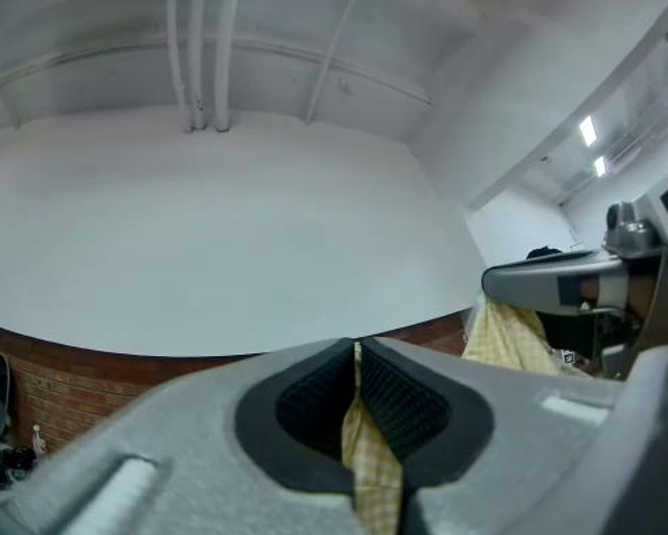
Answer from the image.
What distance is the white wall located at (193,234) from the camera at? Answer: 35.1 inches
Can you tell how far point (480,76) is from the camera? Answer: 35.9 inches
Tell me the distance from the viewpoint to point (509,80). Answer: 29.2 inches
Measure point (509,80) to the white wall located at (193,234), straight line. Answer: 83.2 inches
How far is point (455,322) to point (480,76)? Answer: 73.7 inches
